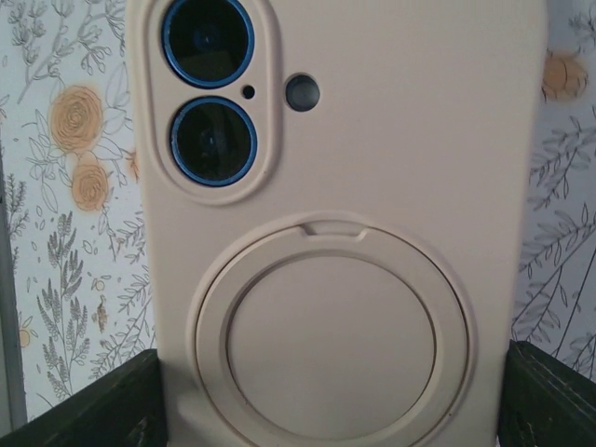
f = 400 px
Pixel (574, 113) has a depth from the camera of 15.2 cm.
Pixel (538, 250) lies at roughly 15.7 cm from the camera.
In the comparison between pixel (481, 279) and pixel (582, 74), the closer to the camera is pixel (481, 279).
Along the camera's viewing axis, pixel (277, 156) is 7.9 cm out.
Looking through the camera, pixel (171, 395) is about 8.7 cm away.
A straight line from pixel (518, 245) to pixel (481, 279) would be 1.0 cm long.
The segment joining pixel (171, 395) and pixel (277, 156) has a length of 5.6 cm.
